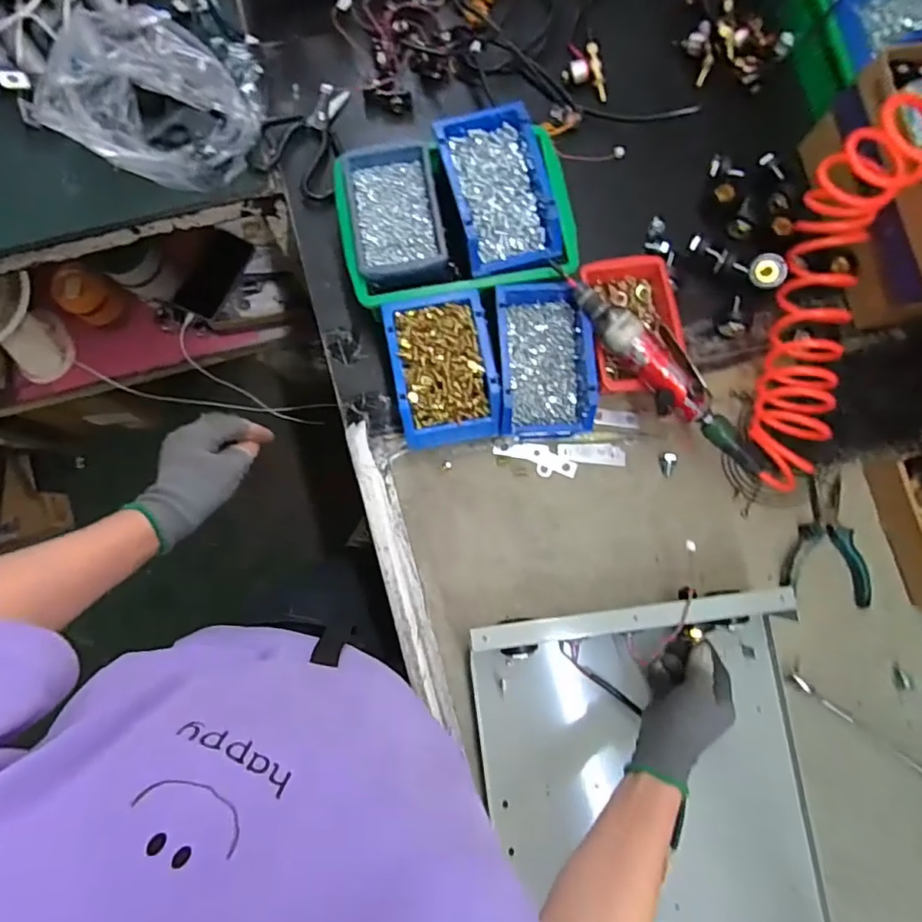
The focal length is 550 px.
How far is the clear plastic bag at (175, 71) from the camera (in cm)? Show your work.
Opposite edges: (55, 39), (252, 150)
Physical size across the line of sight ~ 25.9 cm
Apparent size = sqrt((252 - 55)**2 + (150 - 39)**2) = 226 px
Distance = focal length * physical size / apparent size = 550 * 25.9 / 226 = 63.0 cm
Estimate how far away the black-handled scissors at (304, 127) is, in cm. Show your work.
Opposite edges: (330, 83), (308, 200)
Physical size across the line of sight ~ 14.4 cm
Apparent size = sqrt((330 - 308)**2 + (200 - 83)**2) = 119 px
Distance = focal length * physical size / apparent size = 550 * 14.4 / 119 = 66.6 cm
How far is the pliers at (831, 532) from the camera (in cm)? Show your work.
Opposite edges: (811, 476), (869, 607)
Physical size across the line of sight ~ 16.0 cm
Apparent size = sqrt((869 - 811)**2 + (607 - 476)**2) = 143 px
Distance = focal length * physical size / apparent size = 550 * 16.0 / 143 = 61.5 cm
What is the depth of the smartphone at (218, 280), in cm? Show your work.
Opposite edges: (236, 235), (189, 313)
Physical size across the line of sight ~ 16.1 cm
Apparent size = sqrt((236 - 189)**2 + (313 - 235)**2) = 91 px
Distance = focal length * physical size / apparent size = 550 * 16.1 / 91 = 97.3 cm
